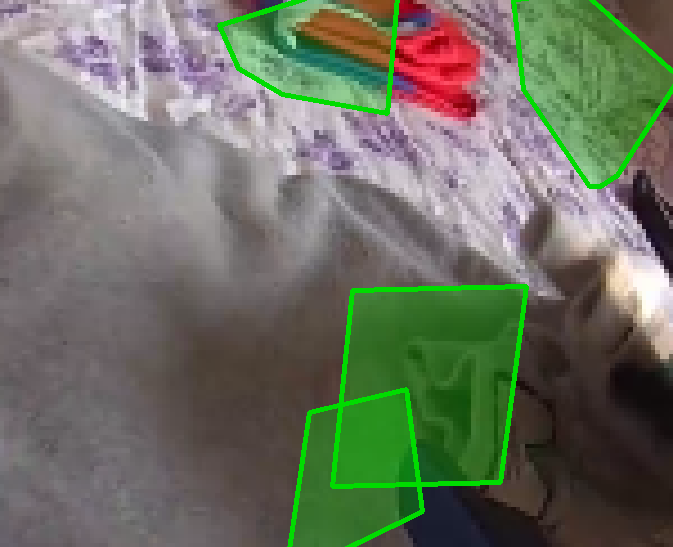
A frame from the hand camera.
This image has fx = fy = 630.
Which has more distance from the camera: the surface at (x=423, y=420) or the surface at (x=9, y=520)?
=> surface at (x=423, y=420)
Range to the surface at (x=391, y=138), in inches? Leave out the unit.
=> 18.0
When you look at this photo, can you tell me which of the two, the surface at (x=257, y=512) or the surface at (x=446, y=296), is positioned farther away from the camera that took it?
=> surface at (x=446, y=296)
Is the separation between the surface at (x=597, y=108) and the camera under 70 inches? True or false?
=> True.
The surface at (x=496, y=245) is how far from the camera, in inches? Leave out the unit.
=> 16.4
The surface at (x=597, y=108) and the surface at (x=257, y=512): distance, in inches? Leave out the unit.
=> 37.3
